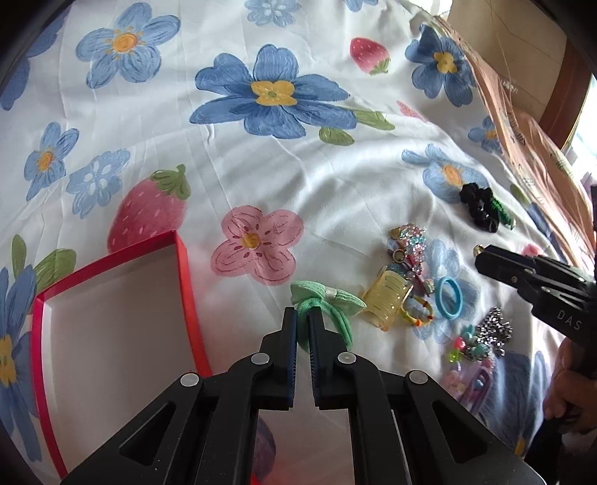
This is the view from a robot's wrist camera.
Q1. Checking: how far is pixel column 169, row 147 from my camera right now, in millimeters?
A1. Roughly 240 mm.

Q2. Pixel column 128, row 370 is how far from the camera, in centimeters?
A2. I'd estimate 12.2 cm.

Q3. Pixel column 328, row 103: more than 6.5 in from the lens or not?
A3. yes

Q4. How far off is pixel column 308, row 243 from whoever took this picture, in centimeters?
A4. Roughly 19.3 cm.

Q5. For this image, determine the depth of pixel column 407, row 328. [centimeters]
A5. 16.0 cm or so.

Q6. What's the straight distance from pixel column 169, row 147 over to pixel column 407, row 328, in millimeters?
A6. approx 332 mm

